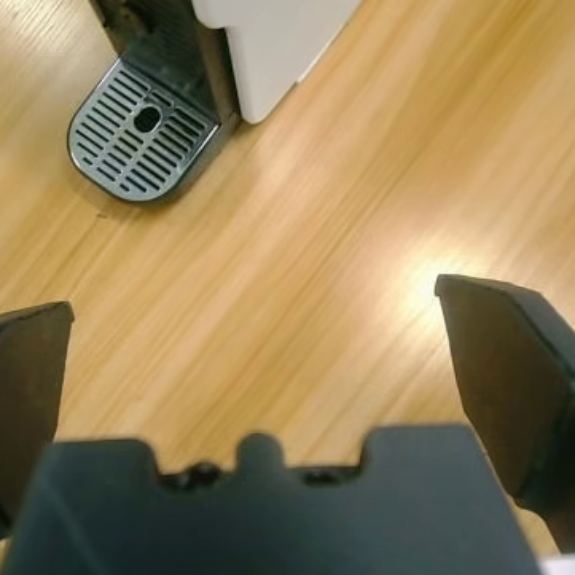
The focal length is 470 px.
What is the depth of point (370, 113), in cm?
31.7
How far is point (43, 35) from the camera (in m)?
0.342
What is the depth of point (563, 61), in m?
0.311
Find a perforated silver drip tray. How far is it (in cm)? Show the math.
Pixel: (137, 139)
Edge pixels: (103, 186), (167, 91)
Span in pixels = √((167 − 103)² + (186 − 91)²) = 115 px
True span ≈ 7.3 cm
Depth = focal length × true span ÷ span in pixels = 470 × 7.3 ÷ 115 = 29.8 cm
